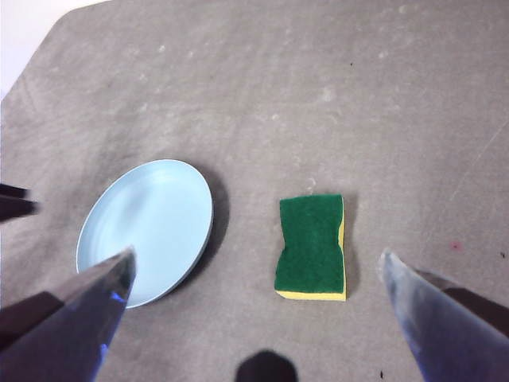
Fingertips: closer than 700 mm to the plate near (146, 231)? Yes.
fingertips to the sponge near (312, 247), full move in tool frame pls Right 50 mm; down 104 mm; forward 188 mm.
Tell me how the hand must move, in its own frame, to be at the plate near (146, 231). Left 147 mm; down 146 mm; forward 300 mm.
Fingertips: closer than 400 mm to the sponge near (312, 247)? Yes.
